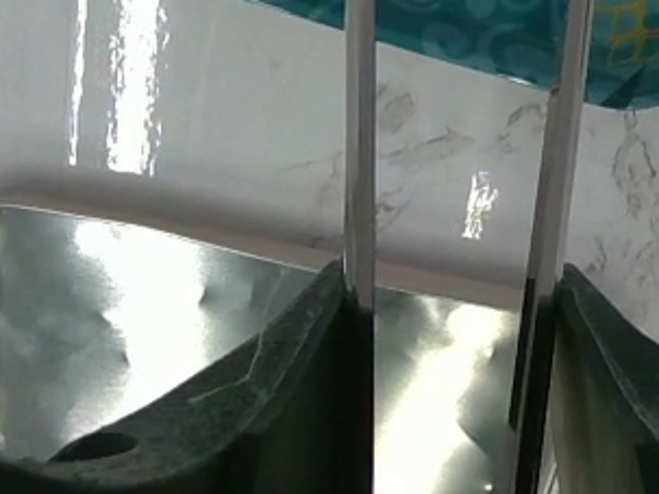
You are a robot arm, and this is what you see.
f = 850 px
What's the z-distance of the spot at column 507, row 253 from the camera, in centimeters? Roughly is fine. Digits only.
23

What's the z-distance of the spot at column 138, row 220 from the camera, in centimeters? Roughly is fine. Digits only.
24

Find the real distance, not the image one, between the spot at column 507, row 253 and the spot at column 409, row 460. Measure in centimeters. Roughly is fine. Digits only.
8

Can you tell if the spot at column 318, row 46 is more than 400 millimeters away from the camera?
no

